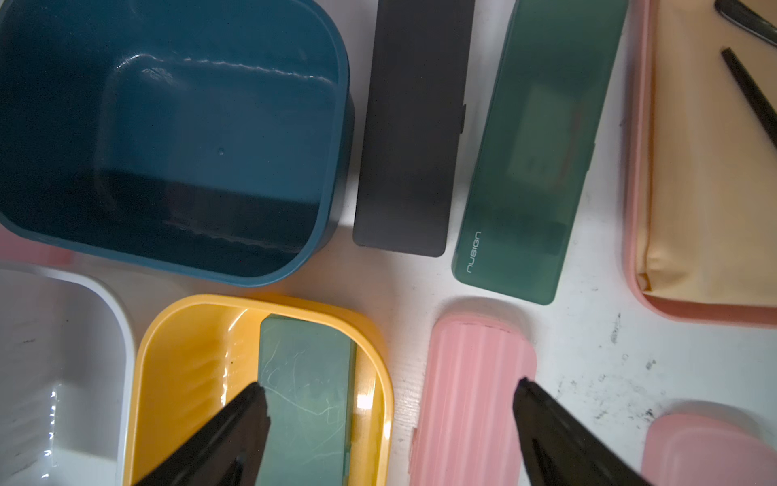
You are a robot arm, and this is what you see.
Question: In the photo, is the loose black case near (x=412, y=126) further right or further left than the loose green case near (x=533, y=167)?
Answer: Left

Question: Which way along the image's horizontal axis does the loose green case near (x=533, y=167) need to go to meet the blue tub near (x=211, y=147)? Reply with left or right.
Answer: Left

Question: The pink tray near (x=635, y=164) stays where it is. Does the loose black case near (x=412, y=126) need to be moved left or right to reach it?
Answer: Right

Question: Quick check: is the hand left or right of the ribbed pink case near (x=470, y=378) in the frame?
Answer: Left

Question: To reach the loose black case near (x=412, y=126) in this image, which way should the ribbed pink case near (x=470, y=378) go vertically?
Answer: Up

